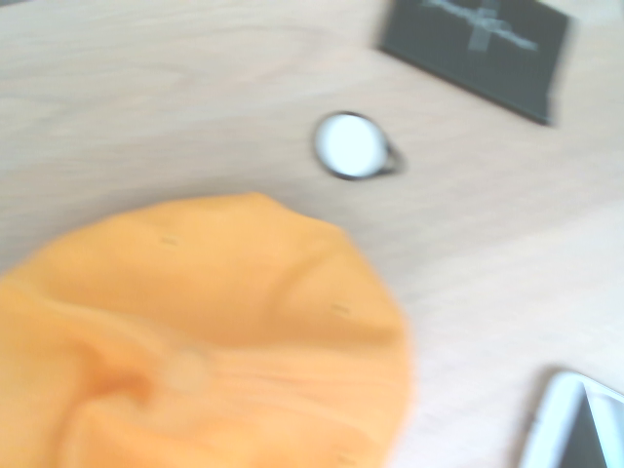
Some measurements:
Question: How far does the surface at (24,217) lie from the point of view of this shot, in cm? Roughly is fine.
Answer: approx. 29 centimetres

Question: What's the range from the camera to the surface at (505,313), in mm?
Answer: approx. 326 millimetres

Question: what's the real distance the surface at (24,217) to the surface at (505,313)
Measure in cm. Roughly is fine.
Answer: approx. 25 centimetres

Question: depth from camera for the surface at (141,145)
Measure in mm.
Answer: approx. 299 millimetres

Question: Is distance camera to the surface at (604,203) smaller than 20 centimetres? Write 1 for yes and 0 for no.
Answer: 0

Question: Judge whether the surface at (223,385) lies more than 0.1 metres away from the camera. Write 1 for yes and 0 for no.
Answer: 1

